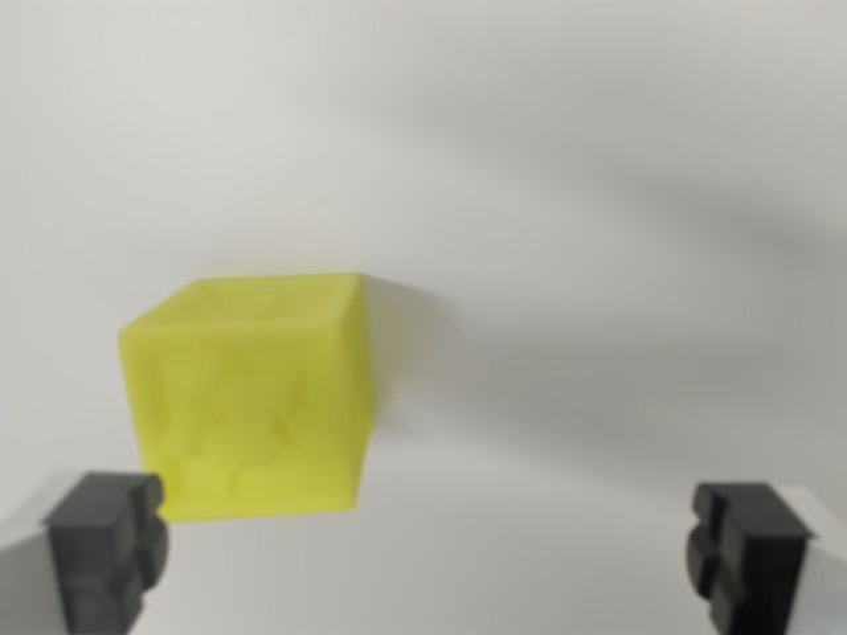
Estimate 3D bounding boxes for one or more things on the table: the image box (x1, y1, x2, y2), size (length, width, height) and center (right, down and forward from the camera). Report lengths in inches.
1. yellow cube: [119, 274, 372, 521], [2.3, 2.1, 2.1], [-1.8, 0.7, 7.8] in

